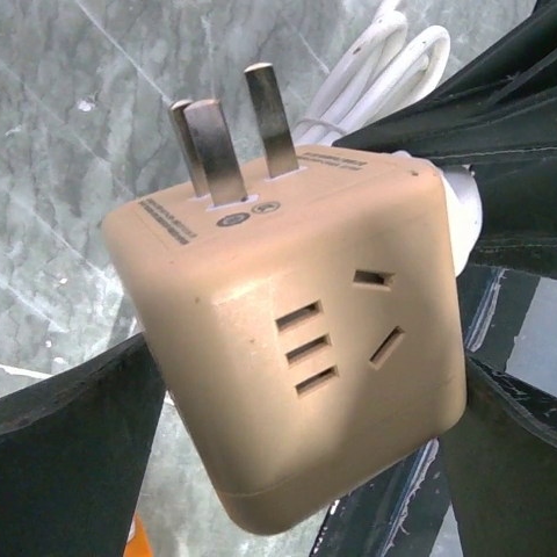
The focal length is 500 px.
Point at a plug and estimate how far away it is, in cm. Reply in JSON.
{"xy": [283, 258], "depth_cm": 7.3}
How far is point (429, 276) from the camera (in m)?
0.09
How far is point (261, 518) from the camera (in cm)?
8.7
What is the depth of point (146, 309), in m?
0.07
